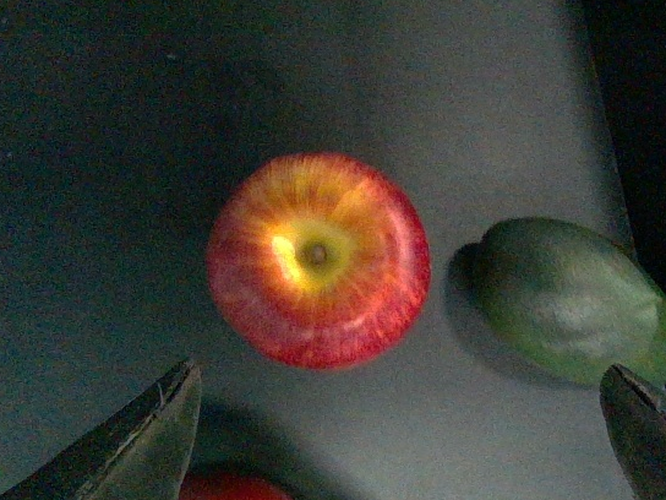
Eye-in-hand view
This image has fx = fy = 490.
Query: Give the horizontal offset in the image from the fingertips to the red apple.
Result: 2.1 cm left
Query: Estimate the left/right move needed to align the gripper with the green fruit.
Result: 7.1 cm right
Query: Along the approach direction, how far must the gripper still advance to reach the green fruit?
Result: 7.4 cm
Query: Estimate how far from the lens the red apple is.
Result: 15.7 cm
